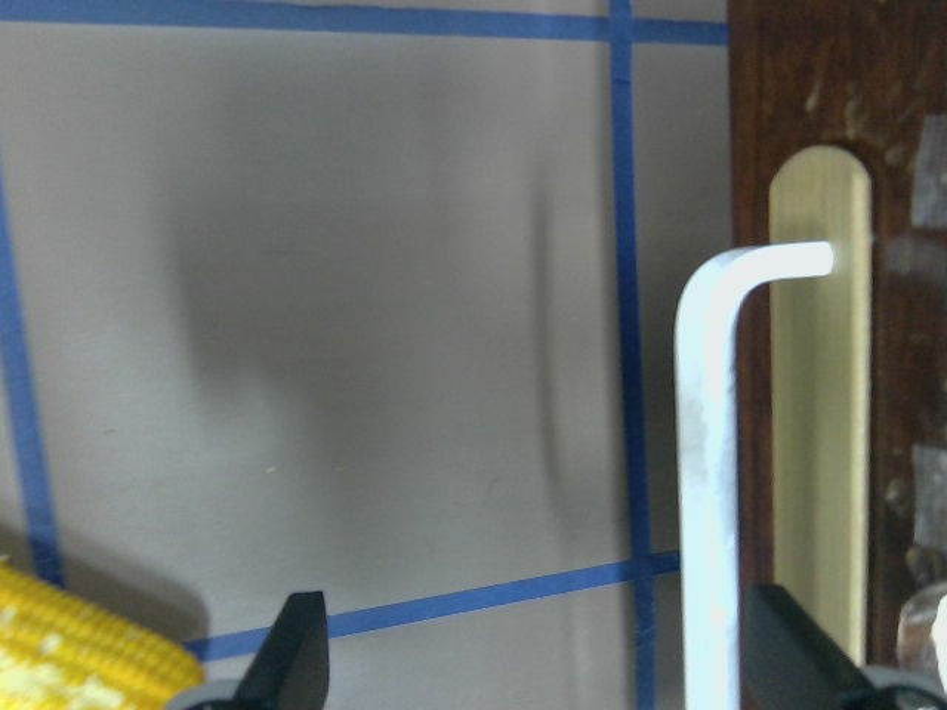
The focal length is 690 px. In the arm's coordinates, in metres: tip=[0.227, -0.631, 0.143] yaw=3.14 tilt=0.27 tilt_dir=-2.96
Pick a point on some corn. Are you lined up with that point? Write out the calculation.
Corn: at (70, 654)
Spot straight below the gripper: (422, 473)
Gap right in the image ≈ -0.134 m
Gap up in the image ≈ -0.051 m
Image right, in the arm's axes = (cos(yaw), sin(yaw)) = (cos(3.14), sin(3.14)) = (-1.000, 0.002)
Image up, in the arm's axes = (-sin(yaw), cos(yaw)) = (-0.002, -1.000)
Move = gap right * image right + gap up * image up = -0.134 * (-1.000, 0.002) + (-0.051) * (-0.002, -1.000) = (0.134, 0.051) m
Target = tip + move = (0.227, -0.631) + (0.134, 0.051) = (0.361, -0.580) m
Distance to move = sqrt(0.134^2 + 0.051^2) = 0.143 m
Lined up (within 0.02 m)? 0.143 >= 0.02, so no
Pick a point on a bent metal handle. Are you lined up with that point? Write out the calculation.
Bent metal handle: at (718, 287)
Spot straight below the gripper: (422, 473)
Gap right in the image ≈ 0.053 m
Gap up in the image ≈ 0.073 m
Image right, in the arm's axes = (cos(yaw), sin(yaw)) = (cos(3.14), sin(3.14)) = (-1.000, 0.002)
Image up, in the arm's axes = (-sin(yaw), cos(yaw)) = (-0.002, -1.000)
Move = gap right * image right + gap up * image up = 0.053 * (-1.000, 0.002) + 0.073 * (-0.002, -1.000) = (-0.053, -0.073) m
Target = tip + move = (0.227, -0.631) + (-0.053, -0.073) = (0.174, -0.704) m
Distance to move = sqrt((-0.053)^2 + (-0.073)^2) = 0.090 m
Lined up (within 0.02 m)? 0.090 >= 0.02, so no
